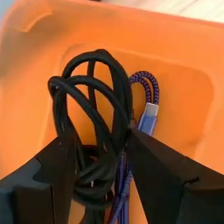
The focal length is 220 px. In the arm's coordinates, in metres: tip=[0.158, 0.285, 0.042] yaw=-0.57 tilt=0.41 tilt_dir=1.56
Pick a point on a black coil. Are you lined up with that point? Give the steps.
Black coil: at (94, 173)
Going straight down, the gripper lands at: (104, 139)
Gap right in the image ≈ -0.007 m
Gap up in the image ≈ -0.020 m
Image right, in the arm's axes = (cos(yaw), sin(yaw)) = (cos(-0.57), sin(-0.57)) = (0.842, -0.540)
Image up, in the arm's axes = (-sin(yaw), cos(yaw)) = (0.540, 0.842)
Move = gap right * image right + gap up * image up = -0.007 * (0.842, -0.540) + (-0.020) * (0.540, 0.842) = (-0.017, -0.013) m
Goal = tip + move = (0.158, 0.285) + (-0.017, -0.013) = (0.141, 0.272) m
Length of the move = sqrt((-0.017)^2 + (-0.013)^2) = 0.021 m
Lined up (within 0.02 m)? 0.021 >= 0.02, so no
